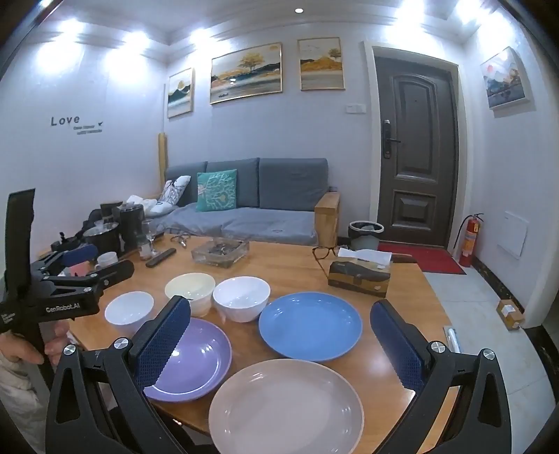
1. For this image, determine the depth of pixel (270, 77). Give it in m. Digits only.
1.6
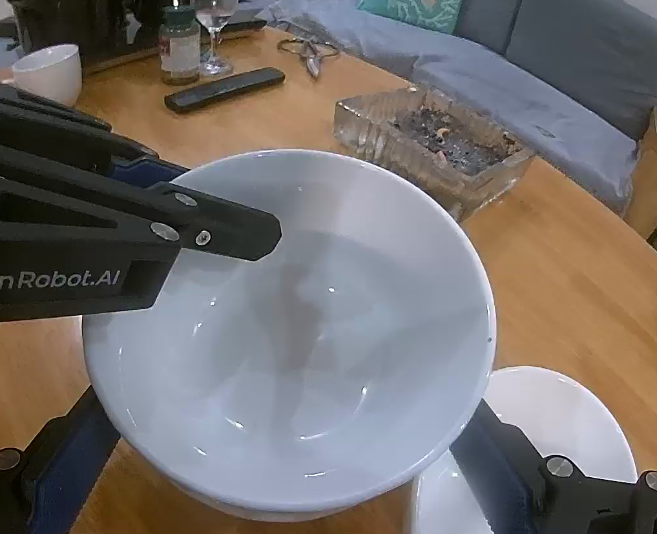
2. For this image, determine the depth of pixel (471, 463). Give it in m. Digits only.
0.1
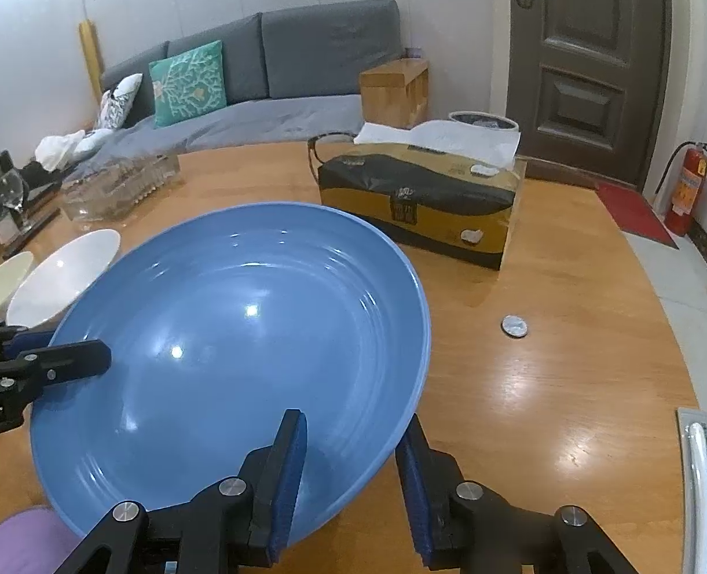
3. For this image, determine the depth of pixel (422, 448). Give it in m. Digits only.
0.1
